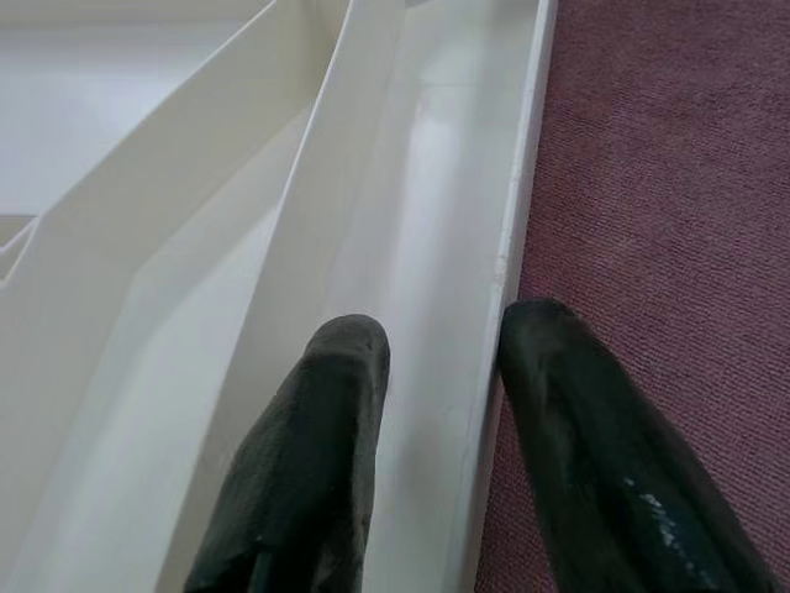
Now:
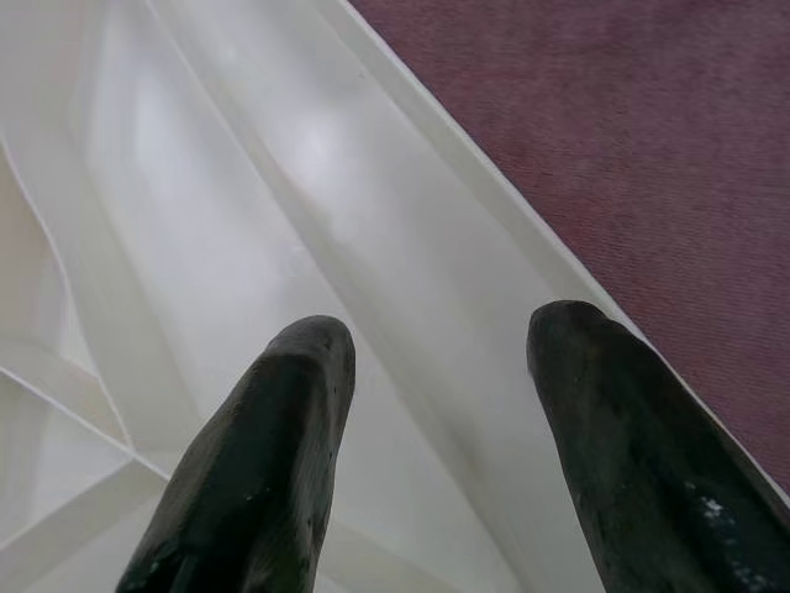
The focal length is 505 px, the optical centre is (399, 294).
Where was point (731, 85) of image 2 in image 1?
out of view
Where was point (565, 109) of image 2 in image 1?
[627, 174]
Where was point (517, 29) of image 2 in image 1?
[603, 71]
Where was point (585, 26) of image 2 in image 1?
[680, 90]
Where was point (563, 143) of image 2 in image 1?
[611, 212]
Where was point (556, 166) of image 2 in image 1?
[594, 234]
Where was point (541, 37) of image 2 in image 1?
[626, 88]
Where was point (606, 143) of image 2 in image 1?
[661, 227]
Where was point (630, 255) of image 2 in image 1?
[646, 364]
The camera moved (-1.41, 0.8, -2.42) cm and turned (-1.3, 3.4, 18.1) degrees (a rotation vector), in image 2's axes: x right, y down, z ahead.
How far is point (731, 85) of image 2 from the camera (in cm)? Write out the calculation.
Match in image 1: out of view, so can't triangulate
Depth ≈ 16.1 cm
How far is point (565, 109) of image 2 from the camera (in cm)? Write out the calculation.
Match in image 1: (627, 174)
Lens distortion: small
Corrected for the turn = (627, 174) rotated by (1.3, -3.4, -18.1) degrees = (545, 105)
Parallax in x = 545 − 565 = -20 px
Pixels from centre = 545 − 399 = 146 px
Depth = (focal length × move right − pixels from centre × move ahead) / parallax = (505 × (-1.41) − 146 × (-2.42)) / (-20) = (-712.05 − (-353.32)) / (-20) = -358.73 / (-20) = 17.9 cm
